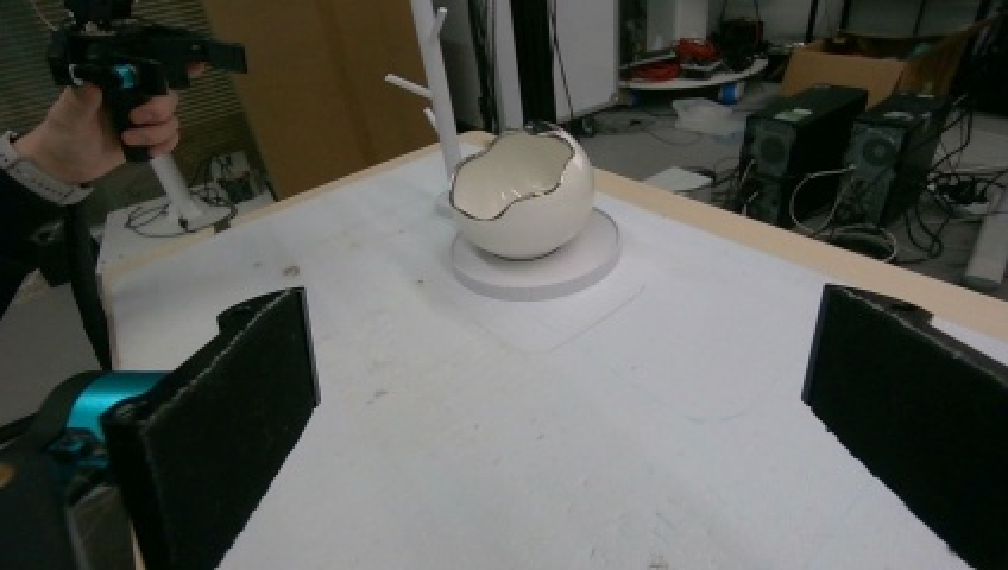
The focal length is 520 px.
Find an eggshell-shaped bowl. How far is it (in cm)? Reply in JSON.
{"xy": [519, 207], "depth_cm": 41.8}
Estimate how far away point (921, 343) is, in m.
0.07
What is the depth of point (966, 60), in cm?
219.2
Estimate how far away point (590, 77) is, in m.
2.51
